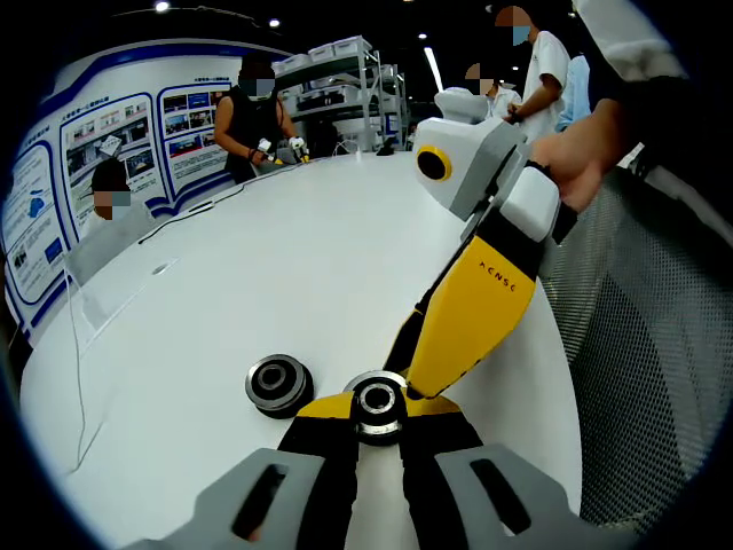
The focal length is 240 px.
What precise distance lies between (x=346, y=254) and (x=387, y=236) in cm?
7.0

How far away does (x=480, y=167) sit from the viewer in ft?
0.41

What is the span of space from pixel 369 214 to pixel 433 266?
0.640ft

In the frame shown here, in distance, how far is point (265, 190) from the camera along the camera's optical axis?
2.443 ft

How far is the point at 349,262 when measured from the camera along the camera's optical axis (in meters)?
0.28

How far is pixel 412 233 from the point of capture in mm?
337

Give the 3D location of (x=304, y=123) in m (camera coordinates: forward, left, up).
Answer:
(2.509, 0.879, 1.989)

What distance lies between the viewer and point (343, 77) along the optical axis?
295.6cm

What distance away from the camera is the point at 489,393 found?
0.435 feet

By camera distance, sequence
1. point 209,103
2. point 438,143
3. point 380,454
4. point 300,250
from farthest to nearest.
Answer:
point 209,103, point 300,250, point 438,143, point 380,454

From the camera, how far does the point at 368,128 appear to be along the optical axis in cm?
197.6

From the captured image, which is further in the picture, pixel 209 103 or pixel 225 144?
pixel 209 103

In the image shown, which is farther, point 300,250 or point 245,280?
point 300,250

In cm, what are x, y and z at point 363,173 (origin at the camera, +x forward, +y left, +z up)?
(78.0, 3.5, 36.9)

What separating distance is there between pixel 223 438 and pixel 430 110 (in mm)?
6685

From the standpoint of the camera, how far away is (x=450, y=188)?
0.15m

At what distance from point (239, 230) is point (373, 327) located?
1.255 ft

